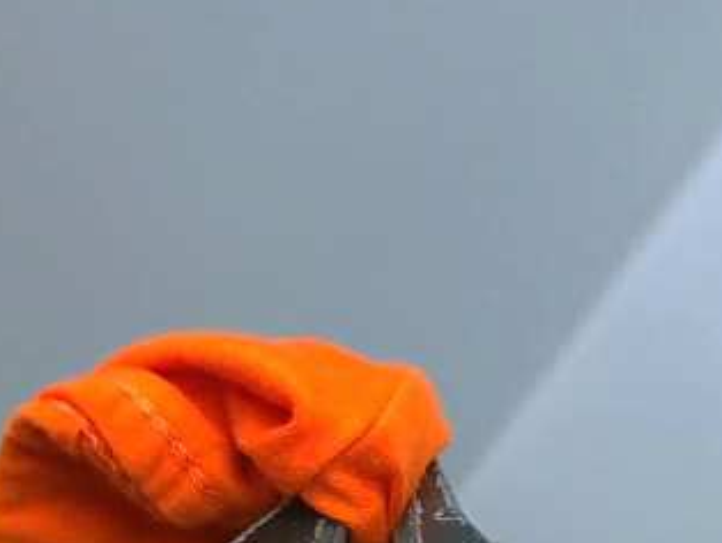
Distance, the spot at (104, 249) to the spot at (40, 373)? Answer in mm.
About 112 millimeters.
Tell me if the spot at (104, 249) is beyond 280 millimeters from the camera. Write 1 for yes and 0 for no.
1
How far is the spot at (332, 500) from where the picture was taken? Answer in mm.
About 110 millimeters.
the depth at the spot at (40, 373)? Answer in mm.
About 676 millimeters.
Which is the more distant of the spot at (405, 155) and the spot at (451, 523)?
The spot at (405, 155).
Now find how far the spot at (417, 148) is from the spot at (405, 155). Answer in mm.
About 13 millimeters.
